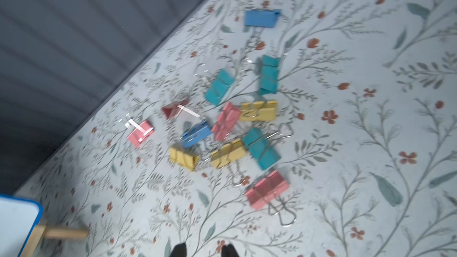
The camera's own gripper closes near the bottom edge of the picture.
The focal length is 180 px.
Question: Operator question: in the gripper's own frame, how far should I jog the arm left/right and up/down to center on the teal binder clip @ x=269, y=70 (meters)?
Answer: Aligning the claw with the teal binder clip @ x=269, y=70 in the gripper's frame takes 0.091 m right and 0.074 m up.

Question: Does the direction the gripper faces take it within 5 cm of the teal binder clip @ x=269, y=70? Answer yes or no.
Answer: no

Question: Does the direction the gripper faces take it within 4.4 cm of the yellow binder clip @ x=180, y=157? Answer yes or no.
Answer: no

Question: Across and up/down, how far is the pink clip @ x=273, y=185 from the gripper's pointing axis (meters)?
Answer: The sideways and vertical offset from the gripper's axis to the pink clip @ x=273, y=185 is 0.082 m right and 0.042 m down.

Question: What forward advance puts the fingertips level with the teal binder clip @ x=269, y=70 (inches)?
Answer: 8.5 in more.

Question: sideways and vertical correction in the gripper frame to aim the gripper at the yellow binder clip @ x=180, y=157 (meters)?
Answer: It's 0.042 m left and 0.046 m down in the gripper's frame.

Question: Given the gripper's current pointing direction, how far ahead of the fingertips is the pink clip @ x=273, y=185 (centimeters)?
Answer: Approx. 11.6 cm.

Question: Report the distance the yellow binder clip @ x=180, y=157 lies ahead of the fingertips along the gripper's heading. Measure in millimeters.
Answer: 192 mm ahead.

